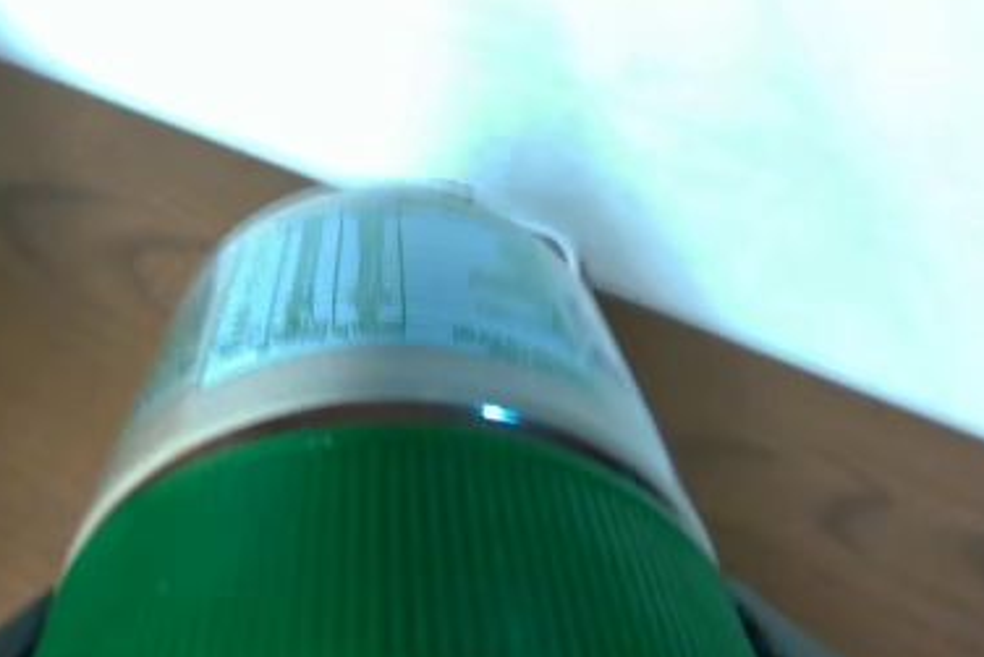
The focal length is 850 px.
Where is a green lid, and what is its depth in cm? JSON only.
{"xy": [393, 626], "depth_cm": 5.4}
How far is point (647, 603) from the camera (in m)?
0.060
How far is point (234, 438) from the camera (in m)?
0.070
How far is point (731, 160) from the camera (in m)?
0.425
